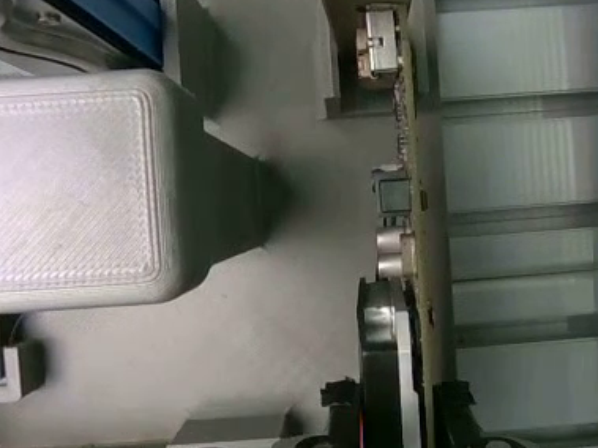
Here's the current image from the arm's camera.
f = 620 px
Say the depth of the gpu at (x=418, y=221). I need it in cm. Around 13.3 cm.
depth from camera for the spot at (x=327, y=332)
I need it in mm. 217 mm or so.
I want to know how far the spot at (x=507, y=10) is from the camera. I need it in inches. The depth is 8.3 in.
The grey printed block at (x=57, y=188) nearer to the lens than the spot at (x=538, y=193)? yep
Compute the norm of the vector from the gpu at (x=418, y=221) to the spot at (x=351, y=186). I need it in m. About 0.082 m, straight-line.
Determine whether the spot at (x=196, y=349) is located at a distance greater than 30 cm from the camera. nope
